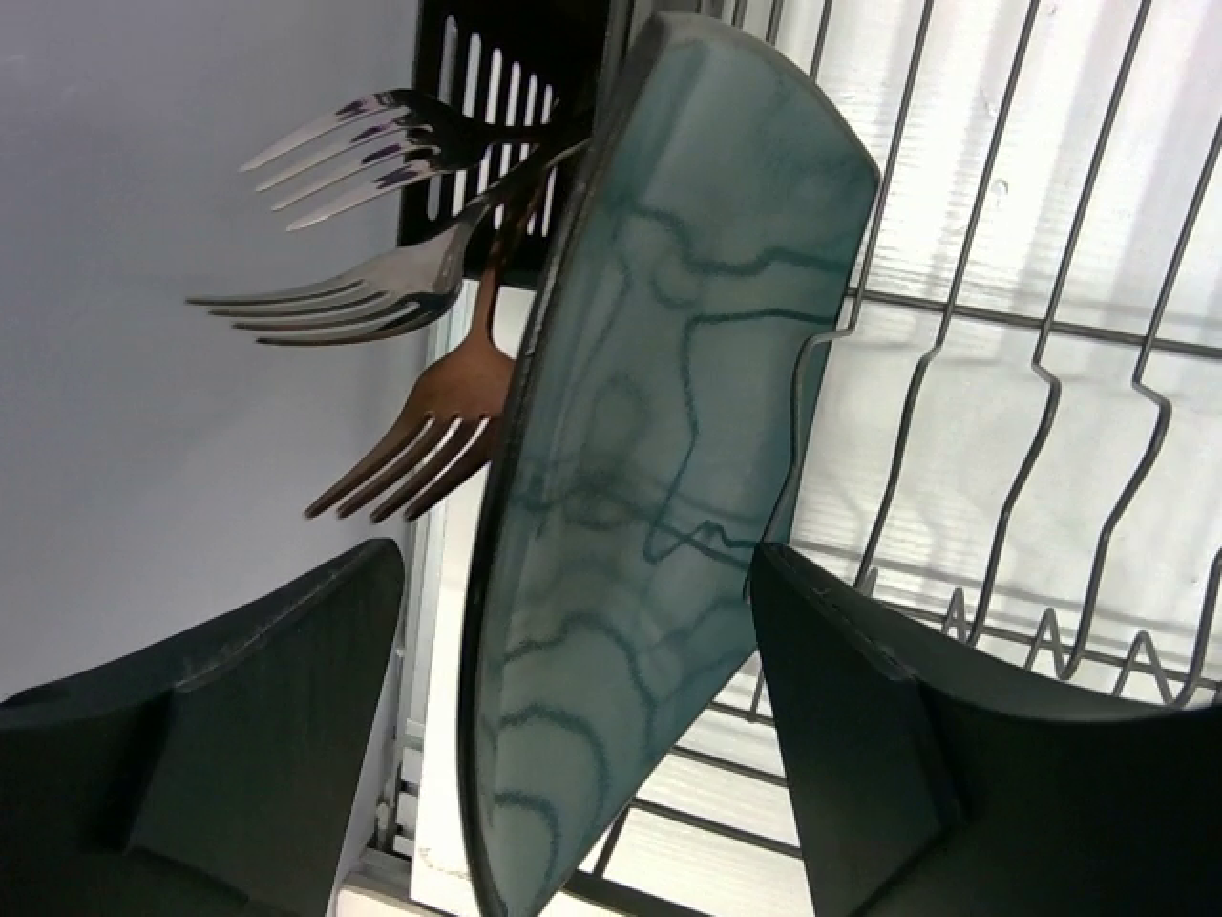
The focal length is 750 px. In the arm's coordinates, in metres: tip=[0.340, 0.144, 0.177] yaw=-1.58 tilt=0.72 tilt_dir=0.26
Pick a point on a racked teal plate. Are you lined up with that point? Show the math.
Racked teal plate: pixel (707, 243)
Going straight down, the gripper lands at: (575, 554)
Offset right in the image ≈ 0.024 m
Offset up in the image ≈ 0.059 m
Image right, in the arm's axes = (cos(yaw), sin(yaw)) = (cos(-1.58), sin(-1.58)) = (-0.009, -1.000)
Image up, in the arm's axes = (-sin(yaw), cos(yaw)) = (1.000, -0.009)
Move = offset right × image right + offset up × image up = 0.024 × (-0.009, -1.000) + 0.059 × (1.000, -0.009) = (0.059, -0.025) m
Goal = tip + move = (0.340, 0.144) + (0.059, -0.025) = (0.399, 0.119) m
Length of the move = √(0.059² + (-0.025)²) = 0.064 m
Lined up (within 0.02 m)? 0.064 ≥ 0.02, so no
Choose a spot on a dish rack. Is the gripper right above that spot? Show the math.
Dish rack: pixel (1012, 478)
Going straight down, the gripper lands at: (575, 554)
Offset right in the image ≈ 0.124 m
Offset up in the image ≈ -0.010 m (measured in the arm's xy plane; from this camera angle, the point appears above the landing spot)
Image right, in the arm's axes = (cos(yaw), sin(yaw)) = (cos(-1.58), sin(-1.58)) = (-0.009, -1.000)
Image up, in the arm's axes = (-sin(yaw), cos(yaw)) = (1.000, -0.009)
Move = offset right × image right + offset up × image up = 0.124 × (-0.009, -1.000) + (-0.010) × (1.000, -0.009) = (-0.011, -0.124) m
Goal = tip + move = (0.340, 0.144) + (-0.011, -0.124) = (0.329, 0.020) m
Length of the move = √((-0.011)² + (-0.124)²) = 0.124 m
Lined up (within 0.02 m)? 0.124 ≥ 0.02, so no
